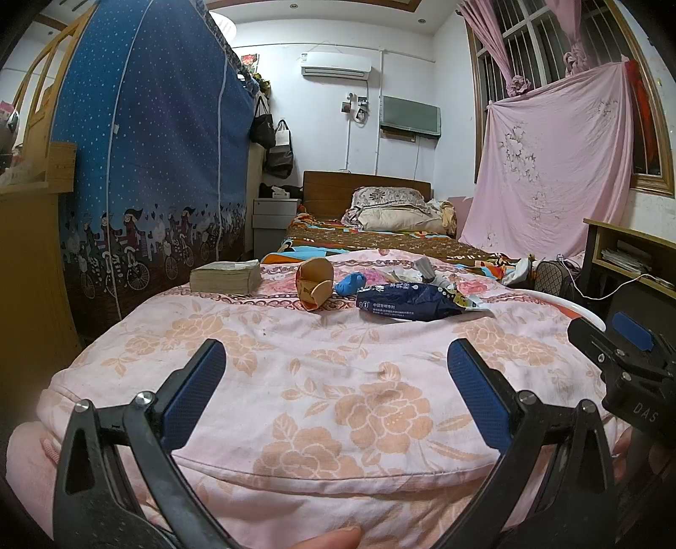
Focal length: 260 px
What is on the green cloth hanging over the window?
The cloth hanging over the window is pink, not green, and it has a floral pattern on it.
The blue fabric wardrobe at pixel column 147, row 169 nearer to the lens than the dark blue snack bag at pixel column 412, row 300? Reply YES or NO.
NO
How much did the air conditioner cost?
Can't tell from the photo
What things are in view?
Beds, curtains, an air conditioner, hanging bags, a pillow and gripper jaws
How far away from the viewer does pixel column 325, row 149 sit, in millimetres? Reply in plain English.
Depth: 2629 millimetres.
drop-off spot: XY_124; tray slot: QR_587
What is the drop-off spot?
The drop-off spot is XY_124.
